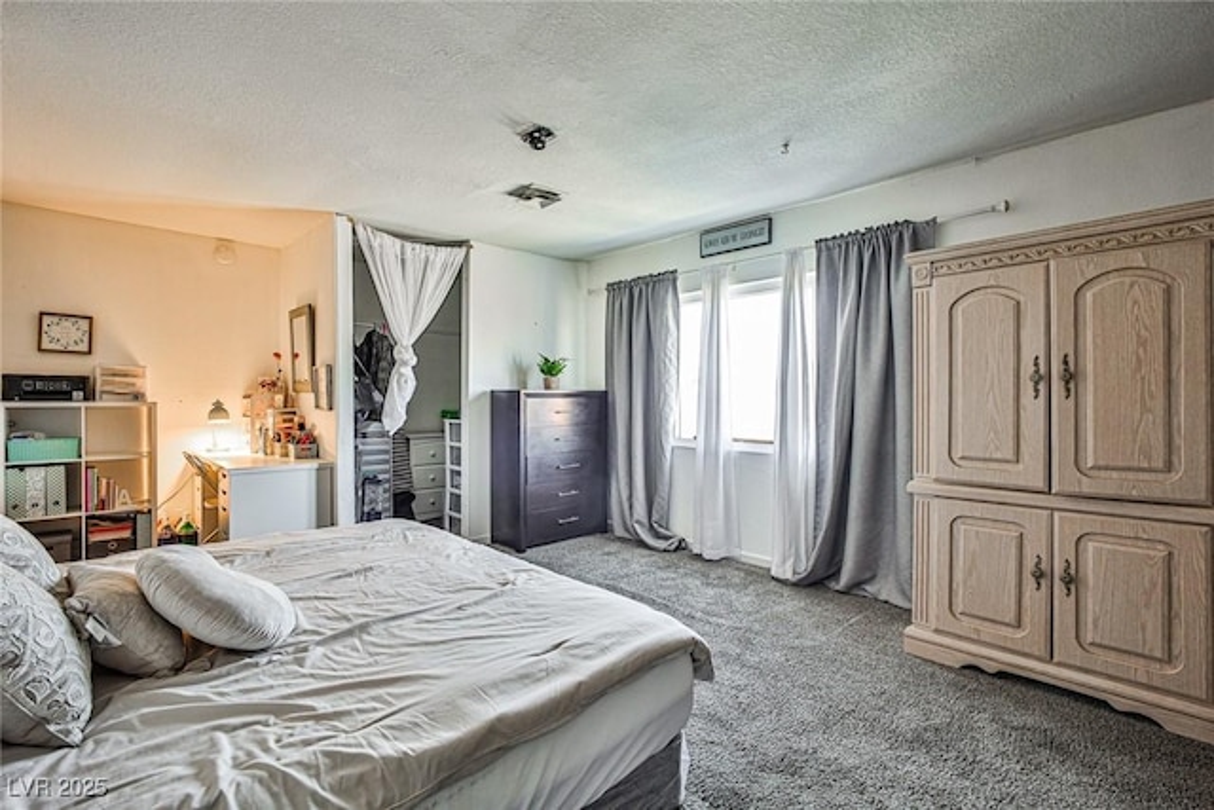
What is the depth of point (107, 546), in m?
3.878
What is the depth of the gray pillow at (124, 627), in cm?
140.2
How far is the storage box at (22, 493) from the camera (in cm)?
346.3
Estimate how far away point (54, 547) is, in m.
3.625
